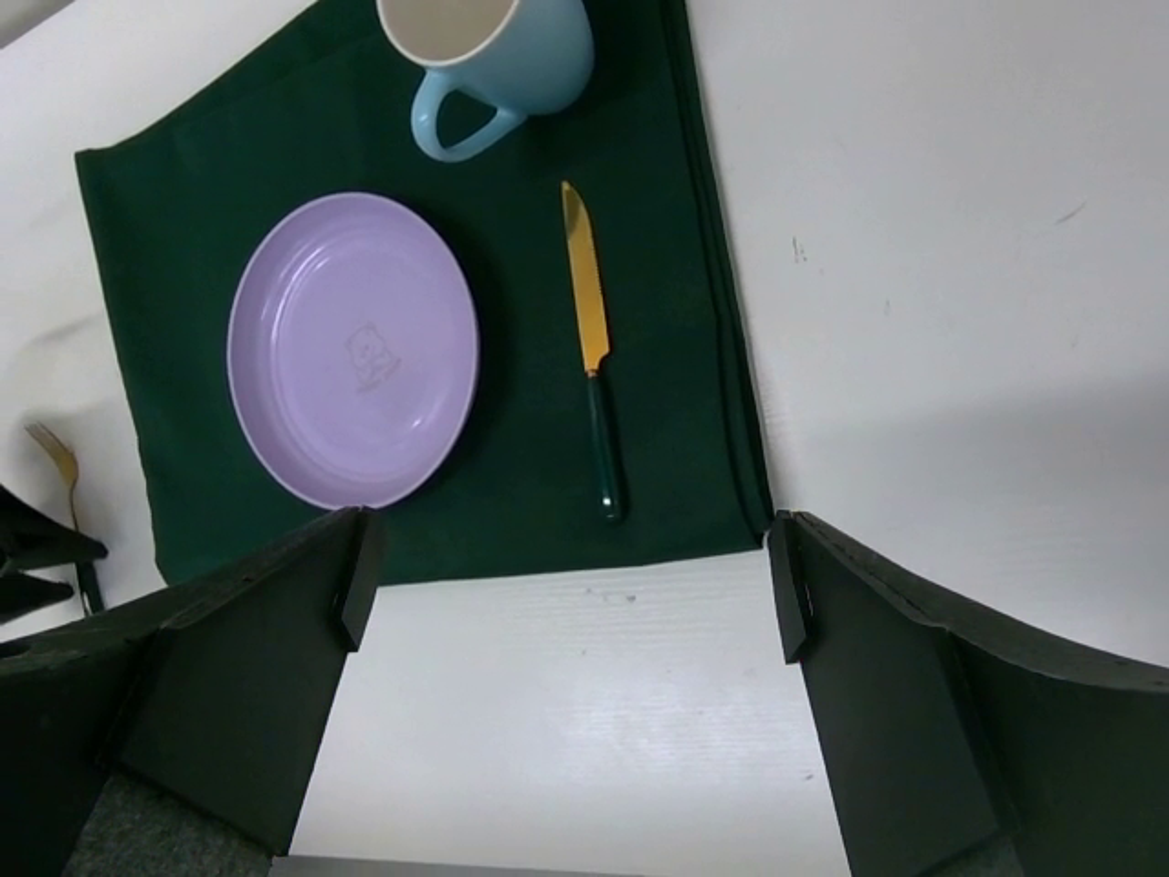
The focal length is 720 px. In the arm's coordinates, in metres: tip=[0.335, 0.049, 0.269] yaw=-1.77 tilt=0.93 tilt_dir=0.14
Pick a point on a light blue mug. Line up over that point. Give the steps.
Light blue mug: pixel (517, 55)
Spot straight below the gripper: (784, 462)
Gap right in the image: about -0.108 m
Gap up in the image: about 0.193 m
Image right, in the arm's axes = (cos(yaw), sin(yaw)) = (cos(-1.77), sin(-1.77)) = (-0.198, -0.980)
Image up, in the arm's axes = (-sin(yaw), cos(yaw)) = (0.980, -0.198)
Move = gap right * image right + gap up * image up = -0.108 * (-0.198, -0.980) + 0.193 * (0.980, -0.198) = (0.211, 0.068) m
Goal = tip + move = (0.335, 0.049) + (0.211, 0.068) = (0.546, 0.117) m
Distance to move = sqrt(0.211^2 + 0.068^2) = 0.222 m
Lined up before moving (within 0.02 m)? 0.222 >= 0.02, so no
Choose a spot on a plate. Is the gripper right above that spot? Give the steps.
Plate: pixel (351, 329)
Spot straight below the gripper: (784, 462)
Gap right in the image: about -0.279 m
Gap up in the image: about 0.081 m
Image right, in the arm's axes = (cos(yaw), sin(yaw)) = (cos(-1.77), sin(-1.77)) = (-0.198, -0.980)
Image up, in the arm's axes = (-sin(yaw), cos(yaw)) = (0.980, -0.198)
Move = gap right * image right + gap up * image up = -0.279 * (-0.198, -0.980) + 0.081 * (0.980, -0.198) = (0.135, 0.257) m
Goal = tip + move = (0.335, 0.049) + (0.135, 0.257) = (0.470, 0.306) m
Distance to move = sqrt(0.135^2 + 0.257^2) = 0.290 m
Lined up (within 0.02 m)? 0.290 >= 0.02, so no
